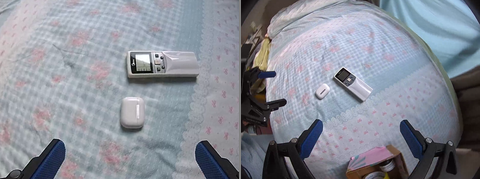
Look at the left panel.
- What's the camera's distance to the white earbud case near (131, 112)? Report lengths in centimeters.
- 30.3 cm.
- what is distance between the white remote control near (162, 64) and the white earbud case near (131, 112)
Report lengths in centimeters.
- Best guess: 12.3 cm.
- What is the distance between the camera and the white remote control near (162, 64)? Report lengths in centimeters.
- 33.0 cm.
